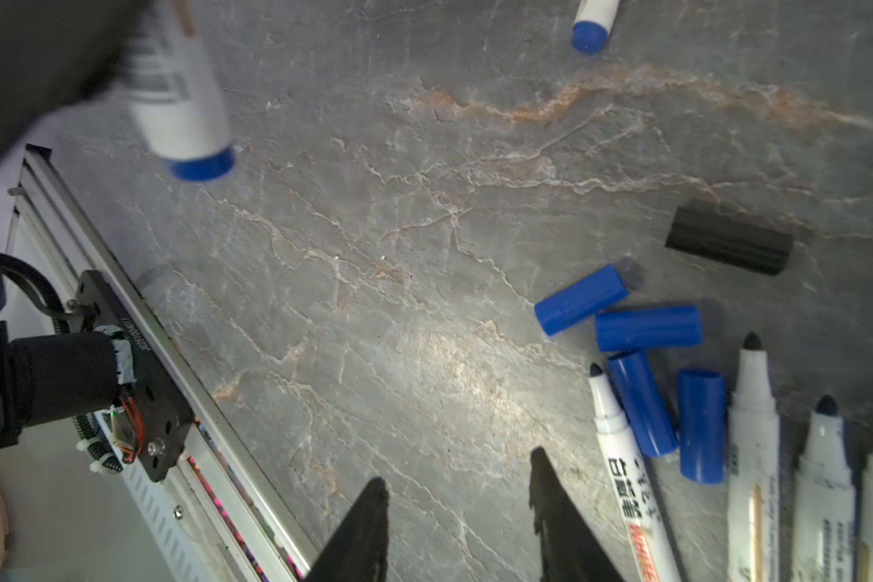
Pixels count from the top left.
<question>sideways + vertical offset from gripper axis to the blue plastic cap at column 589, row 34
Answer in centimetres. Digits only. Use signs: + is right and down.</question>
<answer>(5.0, -10.0)</answer>
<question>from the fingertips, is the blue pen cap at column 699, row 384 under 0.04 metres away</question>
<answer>no</answer>
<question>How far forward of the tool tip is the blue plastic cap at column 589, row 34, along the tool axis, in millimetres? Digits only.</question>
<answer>107</answer>
